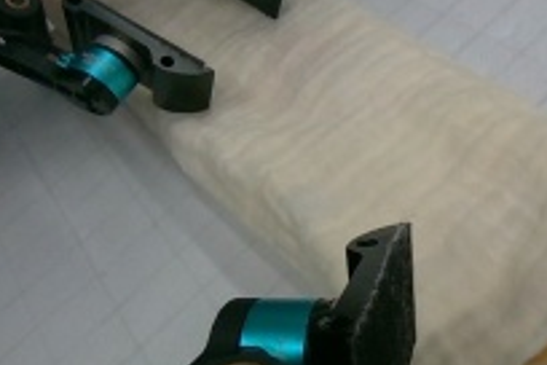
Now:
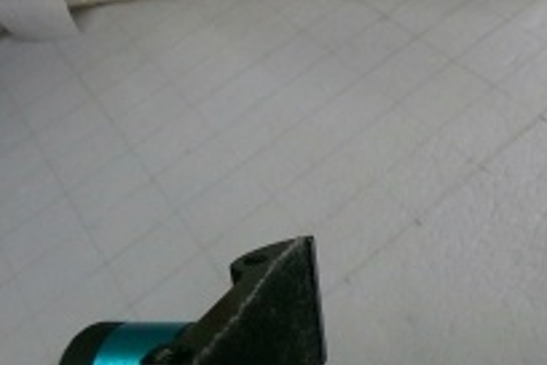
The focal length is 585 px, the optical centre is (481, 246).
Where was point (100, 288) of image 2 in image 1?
[112, 333]
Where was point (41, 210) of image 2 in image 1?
[58, 261]
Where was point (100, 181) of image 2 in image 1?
[109, 228]
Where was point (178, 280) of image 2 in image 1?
[181, 320]
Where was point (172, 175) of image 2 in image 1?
[173, 218]
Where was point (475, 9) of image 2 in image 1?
[449, 24]
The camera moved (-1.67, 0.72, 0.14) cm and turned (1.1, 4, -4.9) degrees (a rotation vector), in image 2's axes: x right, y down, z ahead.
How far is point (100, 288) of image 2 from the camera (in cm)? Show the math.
Same point in image 1: (112, 333)
Lens distortion: small
Corrected for the turn = (112, 333) rotated by (-1.1, -4, 4.9) degrees = (44, 314)
Shift in x = 44 − 100 = -56 px
Pixels from centre = 44 − 481 = -437 px
Depth = (focal length × move right − pixels from centre × move ahead) ÷ shift = (585 × (-1.67) − (-437) × 0.14) ÷ (-56) = (-976.95 − (-61.18)) ÷ (-56) = -915.77 ÷ (-56) = 16.4 cm
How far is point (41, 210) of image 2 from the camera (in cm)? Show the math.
Same point in image 1: (58, 261)
Lens distortion: small
Corrected for the turn = (58, 261) rotated by (-1.1, -4, 4.9) degrees = (-8, 233)
Shift in x = -8 − 41 = -49 px
Pixels from centre = -8 − 481 = -489 px
Depth = (focal length × move right − pixels from centre × move ahead) ÷ shift = (585 × (-1.67) − (-489) × 0.14) ÷ (-49) = (-976.95 − (-68.46)) ÷ (-49) = -908.49 ÷ (-49) = 18.5 cm
